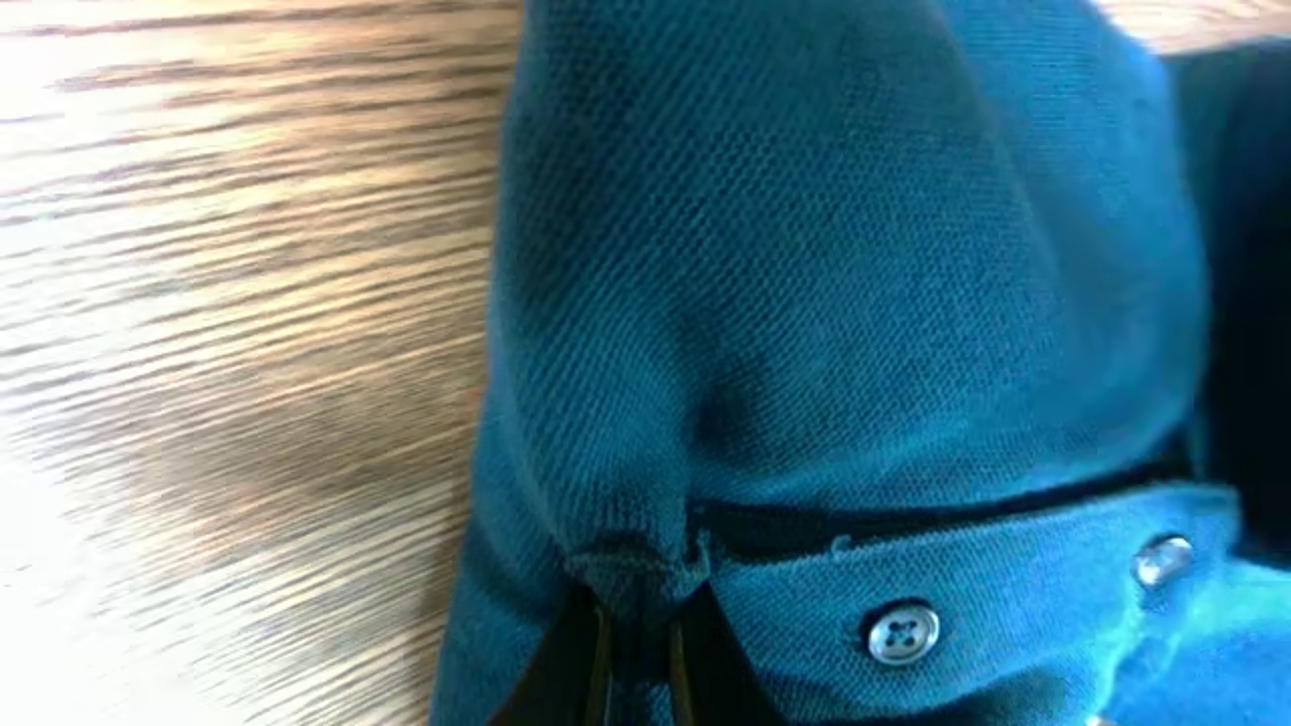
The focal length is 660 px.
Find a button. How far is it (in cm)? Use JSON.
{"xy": [902, 634], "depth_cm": 10.0}
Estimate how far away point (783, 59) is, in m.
0.080
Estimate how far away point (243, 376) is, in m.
0.089
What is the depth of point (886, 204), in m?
0.088
